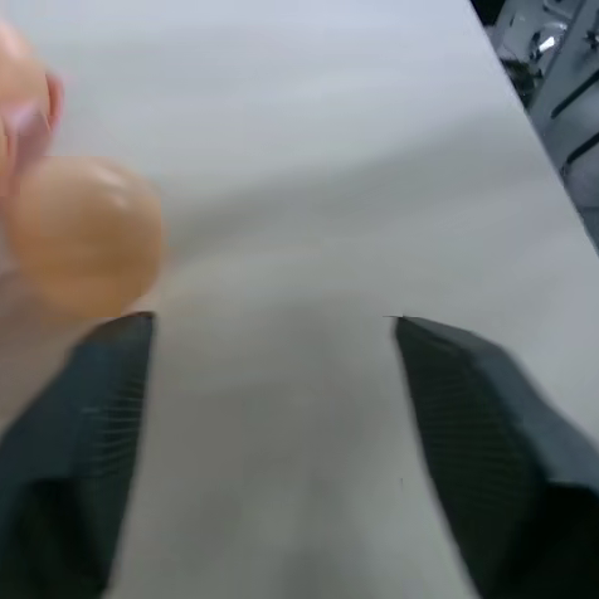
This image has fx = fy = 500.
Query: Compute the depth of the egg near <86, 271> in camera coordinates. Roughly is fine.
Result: 4 inches.
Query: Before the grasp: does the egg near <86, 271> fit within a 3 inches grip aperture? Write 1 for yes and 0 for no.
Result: 1
